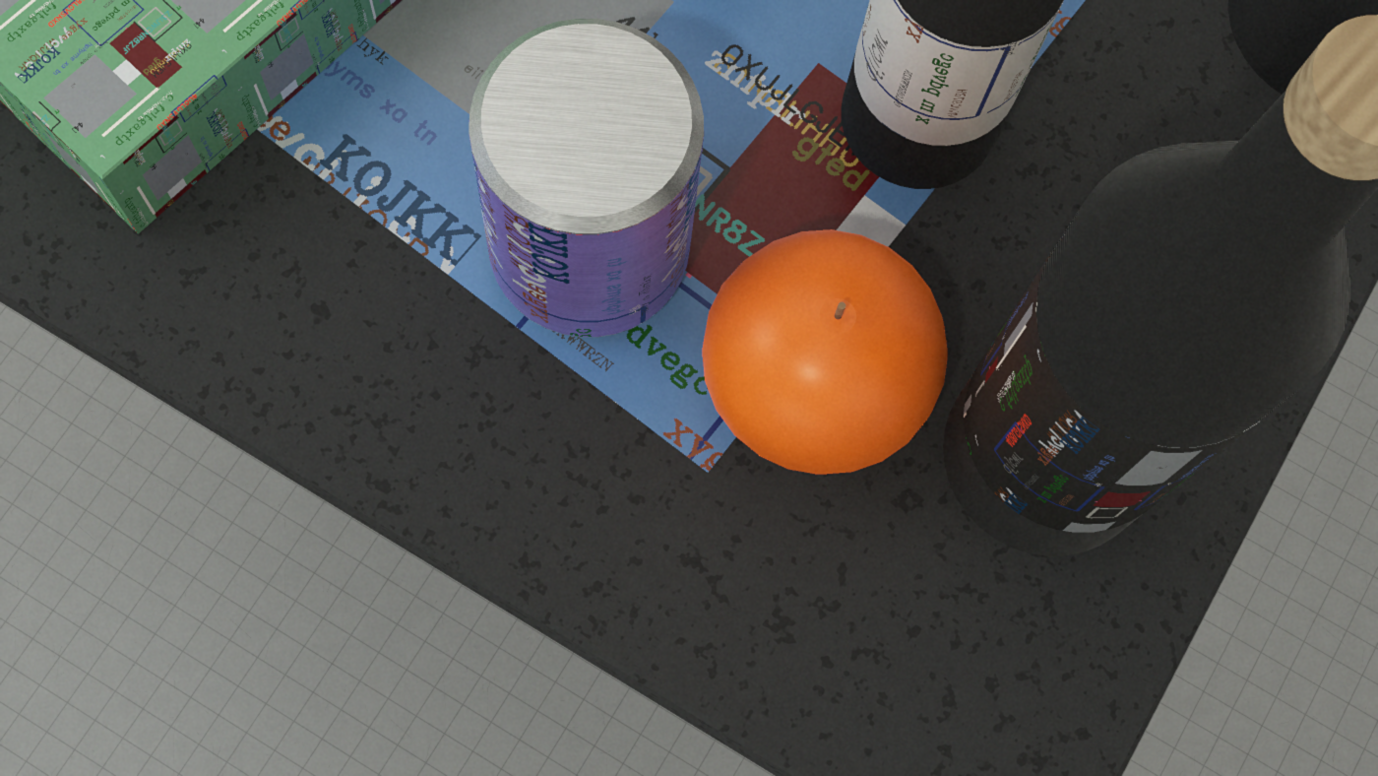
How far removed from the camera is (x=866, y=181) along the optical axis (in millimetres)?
695

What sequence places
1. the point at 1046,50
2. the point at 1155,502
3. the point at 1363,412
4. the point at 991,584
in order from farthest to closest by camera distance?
the point at 1363,412 → the point at 1046,50 → the point at 991,584 → the point at 1155,502

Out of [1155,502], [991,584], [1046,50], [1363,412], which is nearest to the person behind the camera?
[1155,502]

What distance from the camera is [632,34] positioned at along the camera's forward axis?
586 millimetres

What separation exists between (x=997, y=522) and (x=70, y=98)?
35.1 cm

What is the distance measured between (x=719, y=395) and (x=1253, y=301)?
215mm

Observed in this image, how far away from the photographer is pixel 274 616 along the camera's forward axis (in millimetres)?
1493

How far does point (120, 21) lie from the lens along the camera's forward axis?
643 millimetres

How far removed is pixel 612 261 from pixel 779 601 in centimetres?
13.8

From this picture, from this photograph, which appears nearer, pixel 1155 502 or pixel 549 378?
pixel 1155 502

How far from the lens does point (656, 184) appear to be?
57.2 cm

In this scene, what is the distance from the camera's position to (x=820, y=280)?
1.975 ft

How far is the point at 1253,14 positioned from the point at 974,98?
148 mm

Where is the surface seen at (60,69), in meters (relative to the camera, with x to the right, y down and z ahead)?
(-0.217, -0.110, 0.637)

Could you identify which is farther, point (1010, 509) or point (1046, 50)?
point (1046, 50)

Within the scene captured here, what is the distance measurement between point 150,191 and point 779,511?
9.91 inches

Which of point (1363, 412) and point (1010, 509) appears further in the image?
point (1363, 412)

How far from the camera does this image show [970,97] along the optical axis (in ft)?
2.035

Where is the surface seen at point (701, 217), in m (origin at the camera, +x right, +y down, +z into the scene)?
(0.005, -0.064, 0.688)

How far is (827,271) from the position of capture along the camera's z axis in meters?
0.603

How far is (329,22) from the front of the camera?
673 mm

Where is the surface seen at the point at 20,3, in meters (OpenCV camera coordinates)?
(-0.233, -0.134, 0.643)

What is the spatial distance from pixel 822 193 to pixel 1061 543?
0.159m
